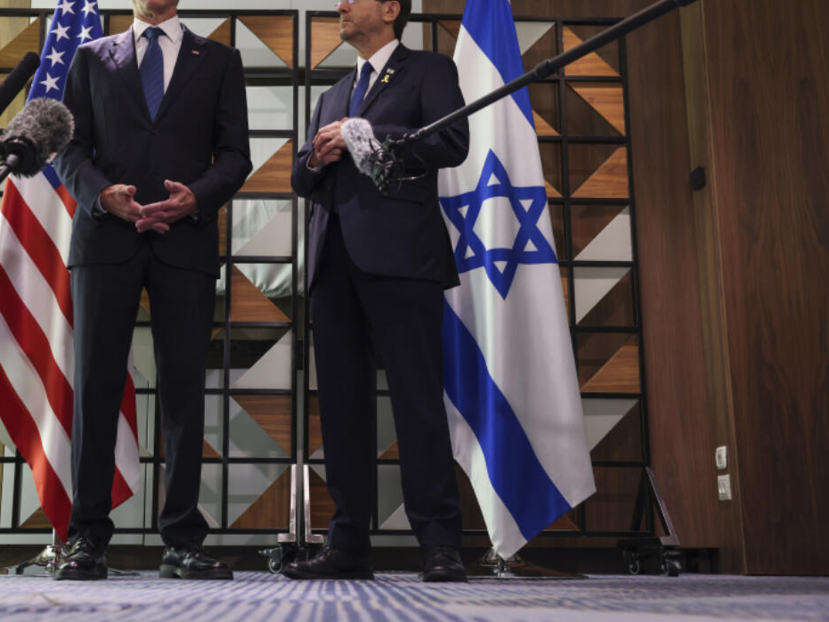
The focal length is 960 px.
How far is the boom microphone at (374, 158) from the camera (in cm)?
218.4
